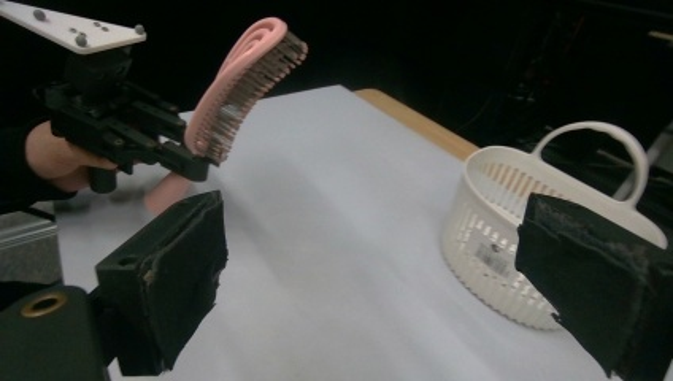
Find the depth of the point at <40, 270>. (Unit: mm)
About 1037 millimetres from the camera.
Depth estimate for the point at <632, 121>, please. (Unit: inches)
It's roughly 58.6 inches from the lens.
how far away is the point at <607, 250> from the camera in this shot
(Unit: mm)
The depth is 66 millimetres.
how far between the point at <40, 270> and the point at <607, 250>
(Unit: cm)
About 137.6 centimetres.
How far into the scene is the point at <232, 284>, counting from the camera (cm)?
Roughly 31.5 centimetres.
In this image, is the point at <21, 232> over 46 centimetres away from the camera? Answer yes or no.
yes
